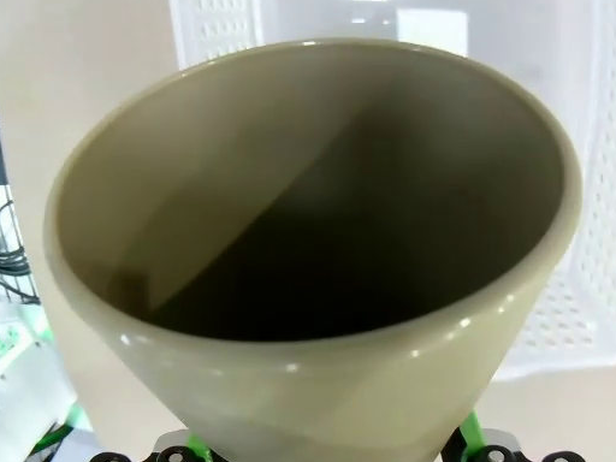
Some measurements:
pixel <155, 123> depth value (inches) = 3.7
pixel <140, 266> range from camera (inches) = 3.8
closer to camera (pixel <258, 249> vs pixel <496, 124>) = pixel <496, 124>
